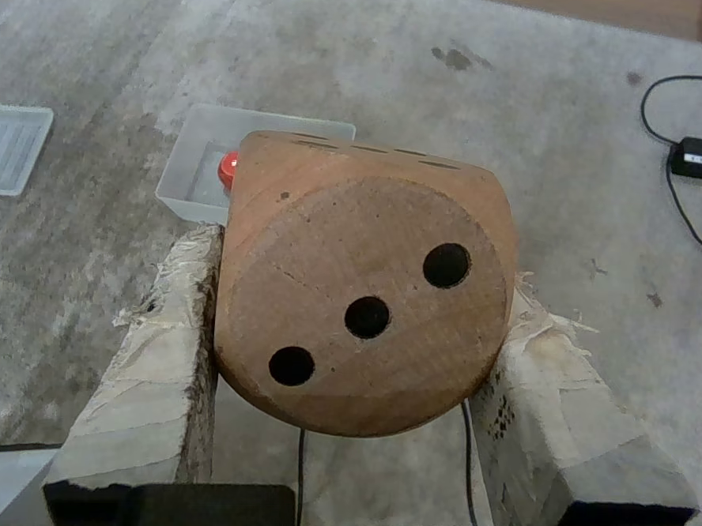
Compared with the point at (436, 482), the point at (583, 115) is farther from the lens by 22 centimeters.
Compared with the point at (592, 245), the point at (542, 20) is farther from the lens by 18 centimeters.
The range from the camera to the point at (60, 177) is 82 centimeters.
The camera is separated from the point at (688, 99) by 86 centimeters.
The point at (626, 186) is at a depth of 80 centimeters.
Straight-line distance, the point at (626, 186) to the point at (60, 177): 90 centimeters.
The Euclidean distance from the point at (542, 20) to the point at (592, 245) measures 44 centimeters.
